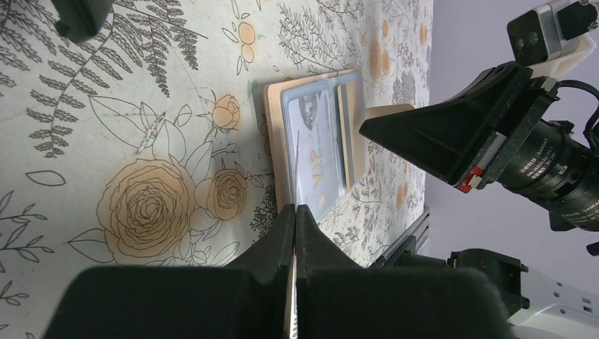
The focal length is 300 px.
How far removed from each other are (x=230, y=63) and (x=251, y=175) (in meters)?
0.06

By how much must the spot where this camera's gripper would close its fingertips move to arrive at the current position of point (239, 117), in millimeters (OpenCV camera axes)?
(-29, -47, 5)

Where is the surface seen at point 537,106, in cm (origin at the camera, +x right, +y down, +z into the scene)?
(16.4, -4.6, 20.8)

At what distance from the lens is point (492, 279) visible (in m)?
0.37

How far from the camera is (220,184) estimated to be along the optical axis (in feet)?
0.48

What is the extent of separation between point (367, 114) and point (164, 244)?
23.6 cm

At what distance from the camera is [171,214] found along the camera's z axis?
0.405 ft

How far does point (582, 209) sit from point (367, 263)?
19.8 centimetres

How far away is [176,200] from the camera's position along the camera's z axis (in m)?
0.12

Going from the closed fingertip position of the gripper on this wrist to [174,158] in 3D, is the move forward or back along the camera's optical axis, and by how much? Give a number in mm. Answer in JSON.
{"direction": "back", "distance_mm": 26}

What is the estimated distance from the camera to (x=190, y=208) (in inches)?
5.18

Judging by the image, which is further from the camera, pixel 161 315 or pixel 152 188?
pixel 152 188

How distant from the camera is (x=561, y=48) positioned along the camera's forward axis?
0.738 feet

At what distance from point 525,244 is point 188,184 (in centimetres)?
73.8

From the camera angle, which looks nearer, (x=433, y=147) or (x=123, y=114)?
(x=123, y=114)

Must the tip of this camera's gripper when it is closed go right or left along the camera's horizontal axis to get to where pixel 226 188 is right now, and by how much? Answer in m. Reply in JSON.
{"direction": "left", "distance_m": 0.035}

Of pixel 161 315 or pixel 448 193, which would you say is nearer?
pixel 161 315

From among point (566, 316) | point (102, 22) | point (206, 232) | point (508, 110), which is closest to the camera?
point (102, 22)

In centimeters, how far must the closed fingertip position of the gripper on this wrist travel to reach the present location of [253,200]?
3.1

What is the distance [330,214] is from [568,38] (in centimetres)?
22.1

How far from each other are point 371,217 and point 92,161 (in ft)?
0.97

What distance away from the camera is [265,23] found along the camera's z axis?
16.7 cm

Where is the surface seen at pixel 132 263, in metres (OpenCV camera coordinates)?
(-0.062, 0.034, 0.111)

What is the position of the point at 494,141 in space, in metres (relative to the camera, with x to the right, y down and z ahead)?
(0.140, -0.022, 0.218)

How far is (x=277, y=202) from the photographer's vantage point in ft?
0.60

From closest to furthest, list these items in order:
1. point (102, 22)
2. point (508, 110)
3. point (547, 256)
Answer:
1. point (102, 22)
2. point (508, 110)
3. point (547, 256)

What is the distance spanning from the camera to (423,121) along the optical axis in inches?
9.59
